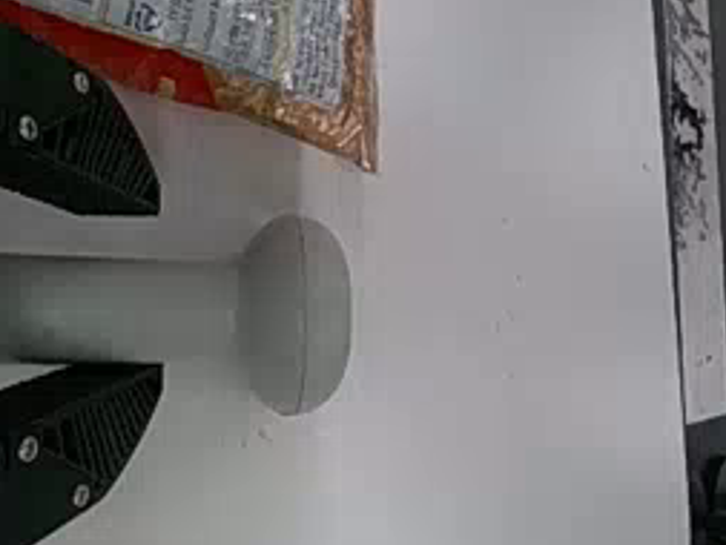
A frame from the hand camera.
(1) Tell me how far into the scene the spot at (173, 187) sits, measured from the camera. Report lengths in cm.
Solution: 23.8 cm
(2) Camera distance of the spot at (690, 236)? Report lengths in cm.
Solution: 228.2 cm
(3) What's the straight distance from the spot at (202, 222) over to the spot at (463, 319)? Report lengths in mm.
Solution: 156 mm
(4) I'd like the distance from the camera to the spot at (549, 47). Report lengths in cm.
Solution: 41.0 cm
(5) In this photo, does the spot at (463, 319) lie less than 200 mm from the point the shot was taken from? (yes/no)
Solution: no
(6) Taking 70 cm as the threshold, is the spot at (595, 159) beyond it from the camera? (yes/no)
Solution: no
